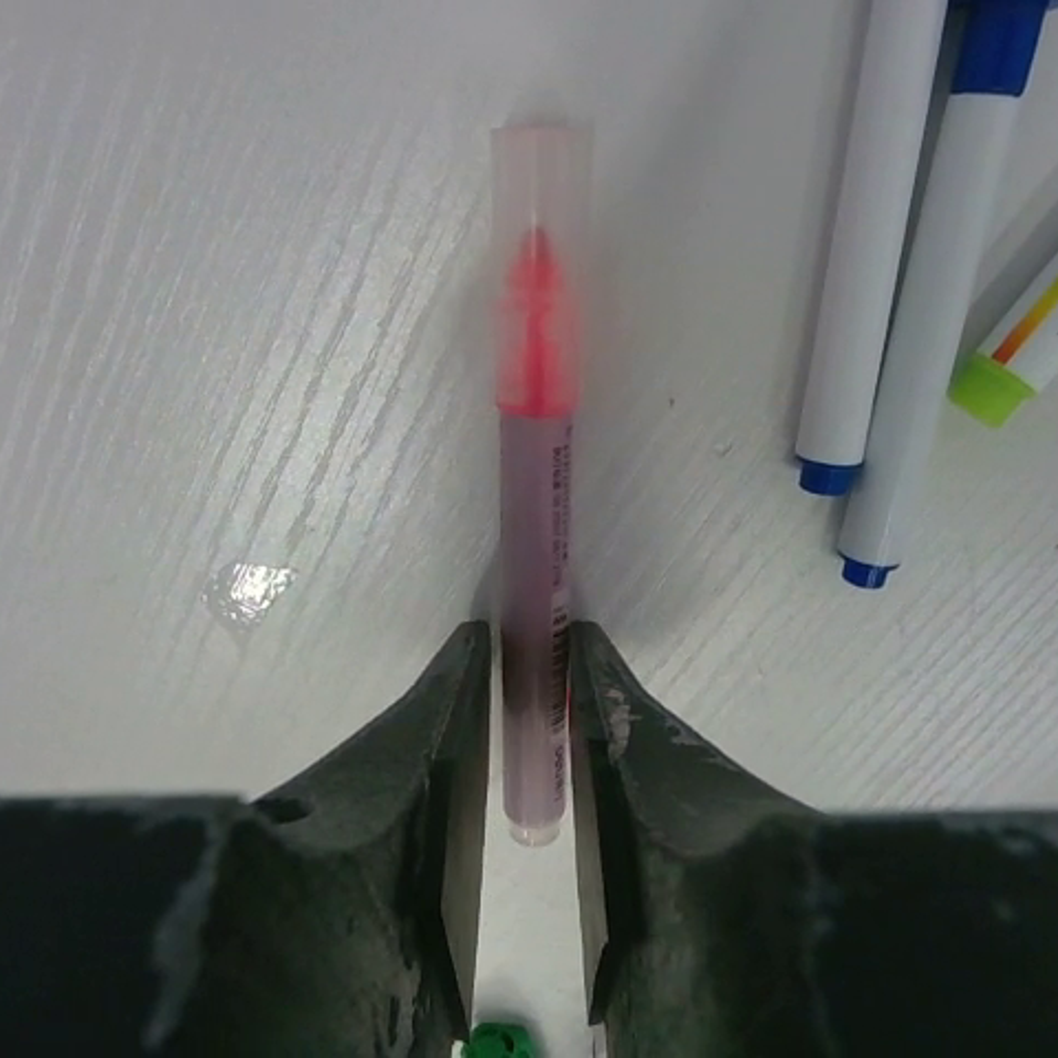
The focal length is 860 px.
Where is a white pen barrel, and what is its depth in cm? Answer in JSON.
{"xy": [955, 214], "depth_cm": 11.3}
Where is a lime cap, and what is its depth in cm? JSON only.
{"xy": [990, 391], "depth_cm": 12.3}
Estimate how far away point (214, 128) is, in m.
0.119
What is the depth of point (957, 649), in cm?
14.7
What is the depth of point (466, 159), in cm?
11.9
